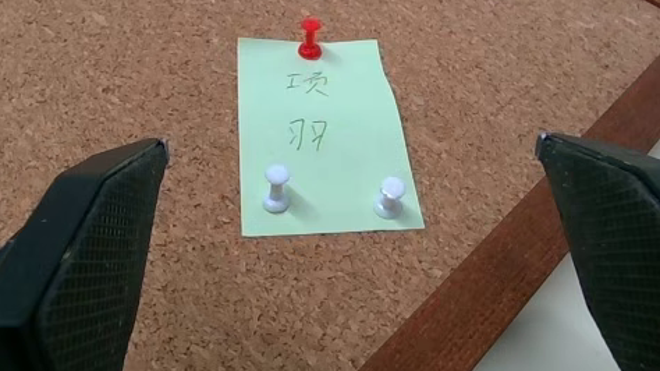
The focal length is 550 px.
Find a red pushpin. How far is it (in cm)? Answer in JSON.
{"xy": [309, 36], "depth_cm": 18.8}
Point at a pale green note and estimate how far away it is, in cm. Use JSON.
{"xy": [327, 135], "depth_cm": 16.8}
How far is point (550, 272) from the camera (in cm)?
14.3
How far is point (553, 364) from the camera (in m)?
0.133
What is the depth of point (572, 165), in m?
0.092
